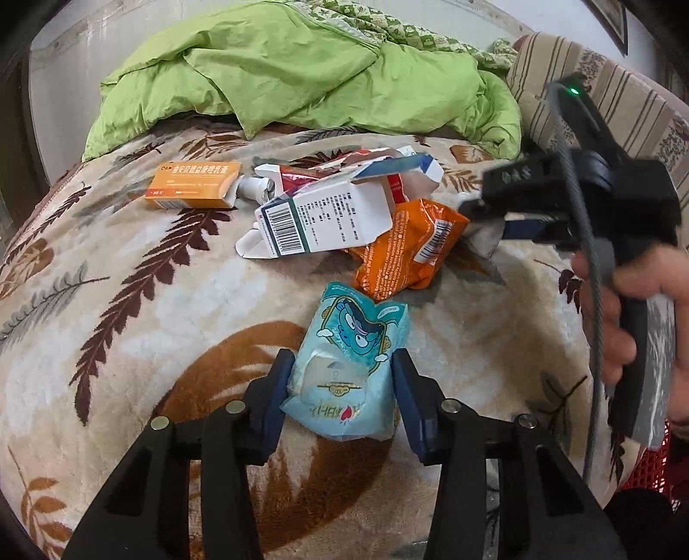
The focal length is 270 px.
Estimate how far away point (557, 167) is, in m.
0.091
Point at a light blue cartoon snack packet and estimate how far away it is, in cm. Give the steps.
Pixel: (349, 345)
Opposite edges: (298, 350), (391, 378)
Apparent size = sqrt((391 - 298)**2 + (378 - 350)**2) = 97 px
True size ~ 4.1 cm
Depth = focal length * true size / apparent size = 270 * 4.1 / 97 = 11.4 cm
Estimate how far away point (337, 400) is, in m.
0.095
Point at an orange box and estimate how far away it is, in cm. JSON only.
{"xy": [194, 185], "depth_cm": 20.0}
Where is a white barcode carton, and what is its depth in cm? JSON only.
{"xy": [327, 216], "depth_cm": 13.5}
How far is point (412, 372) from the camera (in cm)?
9.8
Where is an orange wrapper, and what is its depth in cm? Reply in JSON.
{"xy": [409, 254], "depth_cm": 15.7}
